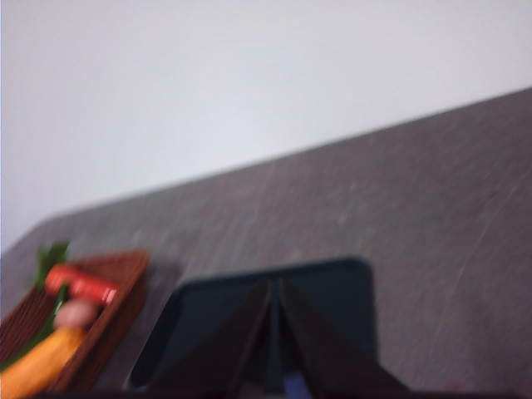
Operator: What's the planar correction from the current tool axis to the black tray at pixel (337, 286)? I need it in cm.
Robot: right by 7, down by 17
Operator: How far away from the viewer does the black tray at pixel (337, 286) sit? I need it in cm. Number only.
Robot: 42
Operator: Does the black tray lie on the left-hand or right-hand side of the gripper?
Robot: right
